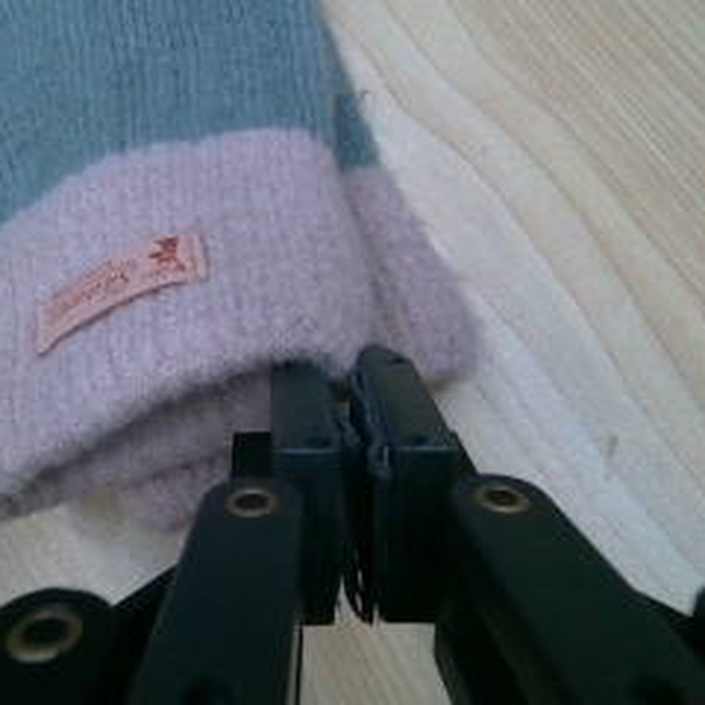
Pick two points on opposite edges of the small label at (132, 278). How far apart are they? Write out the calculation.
Physical size ≈ 3.4 cm
Edges: (39, 322), (201, 246)
Size in pixels = √((201 − 39)² + (322 − 246)²) = 179 px
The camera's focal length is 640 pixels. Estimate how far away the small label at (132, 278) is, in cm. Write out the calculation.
Depth = focal length × physical size / size in pixels = 640 × 3.4 / 179 = 12.2 cm
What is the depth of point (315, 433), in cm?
7.8
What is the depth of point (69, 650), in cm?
5.3
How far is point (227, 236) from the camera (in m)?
0.124
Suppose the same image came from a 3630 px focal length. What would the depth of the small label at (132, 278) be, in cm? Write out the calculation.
Depth = focal length × physical size / size in pixels = 3630 × 3.4 / 179 = 68.9 cm
